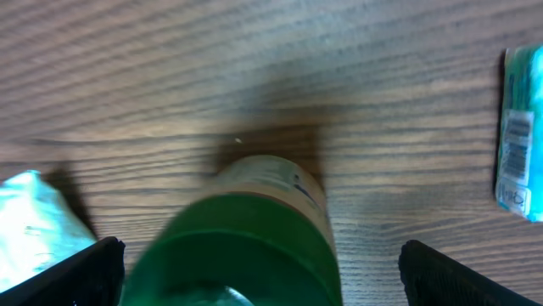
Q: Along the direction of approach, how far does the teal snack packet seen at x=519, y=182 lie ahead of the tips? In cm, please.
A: 3.3
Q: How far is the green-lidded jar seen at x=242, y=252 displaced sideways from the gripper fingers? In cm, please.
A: 0.6 left
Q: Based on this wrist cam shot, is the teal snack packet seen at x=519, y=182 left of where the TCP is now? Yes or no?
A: no
